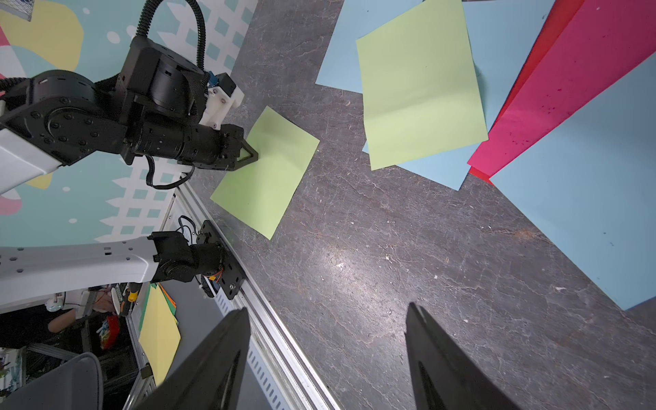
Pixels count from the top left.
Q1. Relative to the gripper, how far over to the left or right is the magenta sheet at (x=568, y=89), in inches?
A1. 10.0 inches right, approximately.

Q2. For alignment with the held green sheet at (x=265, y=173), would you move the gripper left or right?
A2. Going by the photo, left.

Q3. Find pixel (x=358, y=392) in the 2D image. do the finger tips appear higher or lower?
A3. The finger tips are higher in the 2D image.

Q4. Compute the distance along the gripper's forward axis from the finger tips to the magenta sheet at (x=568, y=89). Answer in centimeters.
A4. 20.0 centimeters.

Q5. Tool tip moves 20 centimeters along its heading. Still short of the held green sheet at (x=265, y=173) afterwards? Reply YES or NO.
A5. YES

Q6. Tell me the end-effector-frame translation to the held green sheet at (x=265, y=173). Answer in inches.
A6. It's 4.9 inches left, 3.4 inches down and 15.6 inches forward in the gripper's frame.

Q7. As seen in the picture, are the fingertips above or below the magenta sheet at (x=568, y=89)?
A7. The fingertips appear below the magenta sheet at (x=568, y=89) in the picture.

